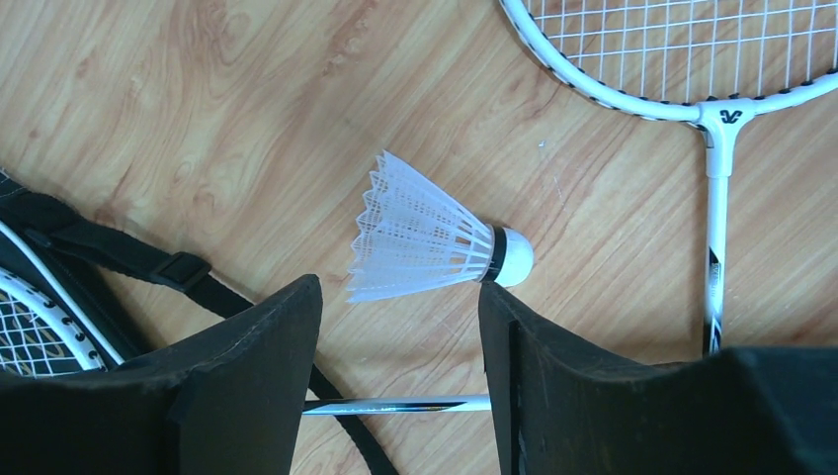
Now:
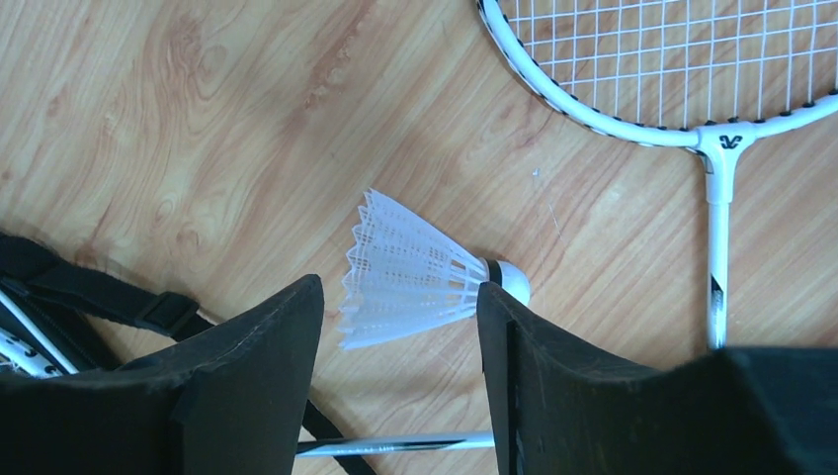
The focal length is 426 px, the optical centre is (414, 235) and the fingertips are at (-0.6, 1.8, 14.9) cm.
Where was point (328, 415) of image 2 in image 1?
[332, 380]
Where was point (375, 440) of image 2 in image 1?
[377, 401]
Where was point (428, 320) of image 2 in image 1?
[434, 282]
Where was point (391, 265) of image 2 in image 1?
[400, 228]
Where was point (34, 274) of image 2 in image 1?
[55, 228]
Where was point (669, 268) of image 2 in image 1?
[669, 242]
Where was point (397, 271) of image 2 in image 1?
[406, 234]
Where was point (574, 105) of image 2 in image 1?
[581, 77]
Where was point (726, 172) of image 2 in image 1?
[726, 146]
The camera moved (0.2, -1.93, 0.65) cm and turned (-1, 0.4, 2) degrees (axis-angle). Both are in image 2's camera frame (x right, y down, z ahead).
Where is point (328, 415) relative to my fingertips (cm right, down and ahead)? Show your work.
Same point in image 1: (332, 380)
Lens distortion: small
With the camera's turn undone = (332, 380) rotated by (1, -0.4, -2) degrees = (334, 375)
Shift in y = 375 - 415 = -40 px
Pixels from centre = 375 - 235 = 140 px
Depth = (focal length * move down - pixels from centre * move ahead) / shift = (426 * (-1.93) - 140 * 0.65) / (-40) = (-822.18 - 91) / (-40) = -913.18 / (-40) = 22.8 cm
Right of the camera = (x - centre x) * depth / focal length = (328 - 414) * 22.8 / 426 = -4.6 cm
Down from the camera = (y - centre y) * depth / focal length = (415 - 235) * 22.8 / 426 = 9.6 cm
From the fingertips = (right, down, depth) - fingertips = (-4.6, 9.6, 22.8) - (-0.6, 1.8, 14.9) = (-4.0, 7.8, 7.9) cm
Between the fingers? no
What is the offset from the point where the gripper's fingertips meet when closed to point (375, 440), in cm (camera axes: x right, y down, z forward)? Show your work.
Same point in image 1: (377, 401)
Lens distortion: small
With the camera's turn undone = (377, 401) rotated by (1, -0.4, -2) degrees = (380, 394)
Shift in y = 394 - 440 = -46 px
Pixels from centre = 394 - 235 = 159 px
Depth = (focal length * move down - pixels from centre * move ahead) / shift = (426 * (-1.93) - 159 * 0.65) / (-46) = (-822.18 - 103.35) / (-46) = -925.53 / (-46) = 20.1 cm
Right of the camera = (x - centre x) * depth / focal length = (375 - 414) * 20.1 / 426 = -1.8 cm
Down from the camera = (y - centre y) * depth / focal length = (440 - 235) * 20.1 / 426 = 9.7 cm
From the fingertips = (right, down, depth) - fingertips = (-1.8, 9.7, 20.1) - (-0.6, 1.8, 14.9) = (-1.2, 7.9, 5.2) cm
Between the fingers? no
